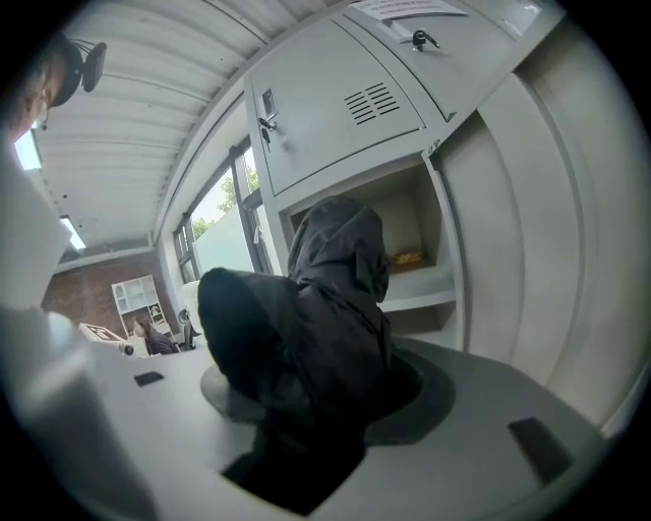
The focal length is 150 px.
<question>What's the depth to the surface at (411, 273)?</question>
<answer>In camera coordinates, the surface at (411, 273) has a depth of 383 mm.</answer>
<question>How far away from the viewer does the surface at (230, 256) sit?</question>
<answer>The camera's distance to the surface at (230, 256) comes out to 1559 mm.</answer>
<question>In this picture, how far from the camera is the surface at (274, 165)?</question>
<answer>From the look of it, the surface at (274, 165) is 248 mm from the camera.</answer>
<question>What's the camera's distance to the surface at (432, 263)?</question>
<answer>The photo places the surface at (432, 263) at a depth of 383 mm.</answer>
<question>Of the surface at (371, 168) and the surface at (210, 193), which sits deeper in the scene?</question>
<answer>Given the surface at (371, 168) and the surface at (210, 193), the farther one from the lens is the surface at (210, 193).</answer>
